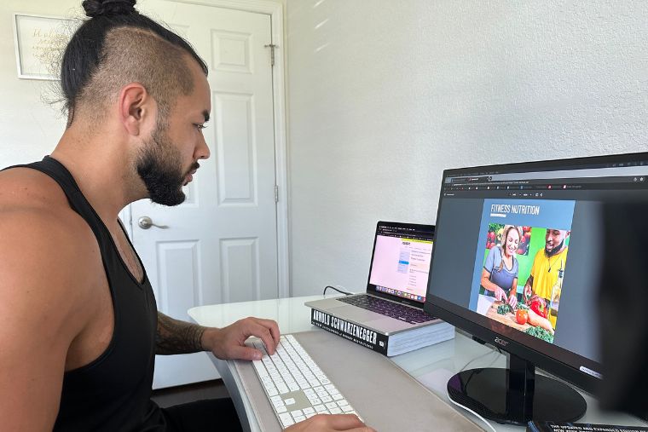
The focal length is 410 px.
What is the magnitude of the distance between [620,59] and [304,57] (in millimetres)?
1624

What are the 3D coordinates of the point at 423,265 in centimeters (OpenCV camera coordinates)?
(26, 13, 108)

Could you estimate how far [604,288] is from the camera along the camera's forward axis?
20.5 inches

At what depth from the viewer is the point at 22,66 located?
2008 mm

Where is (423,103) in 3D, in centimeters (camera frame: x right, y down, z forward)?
(30, -34, 125)

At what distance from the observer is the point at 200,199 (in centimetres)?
233

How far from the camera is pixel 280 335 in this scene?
991 mm

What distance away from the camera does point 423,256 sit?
3.54ft

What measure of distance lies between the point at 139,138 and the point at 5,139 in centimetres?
170

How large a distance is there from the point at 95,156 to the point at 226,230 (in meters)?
1.64

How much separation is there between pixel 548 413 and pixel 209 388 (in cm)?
211

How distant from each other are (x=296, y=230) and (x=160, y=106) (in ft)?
5.21

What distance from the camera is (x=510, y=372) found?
0.69 metres

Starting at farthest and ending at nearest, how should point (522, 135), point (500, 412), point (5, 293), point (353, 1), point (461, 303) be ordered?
point (353, 1) > point (522, 135) > point (461, 303) > point (500, 412) > point (5, 293)

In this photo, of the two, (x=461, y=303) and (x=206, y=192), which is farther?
(x=206, y=192)

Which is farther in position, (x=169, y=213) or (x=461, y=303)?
(x=169, y=213)

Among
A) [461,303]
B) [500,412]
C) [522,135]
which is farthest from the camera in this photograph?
[522,135]

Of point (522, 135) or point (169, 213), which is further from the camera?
point (169, 213)

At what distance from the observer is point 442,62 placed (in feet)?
3.82

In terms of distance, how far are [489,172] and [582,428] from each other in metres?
0.41

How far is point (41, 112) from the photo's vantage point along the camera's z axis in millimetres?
2057

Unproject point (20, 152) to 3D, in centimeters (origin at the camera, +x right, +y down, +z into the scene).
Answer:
(-150, -32, 204)

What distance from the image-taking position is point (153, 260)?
7.39 feet
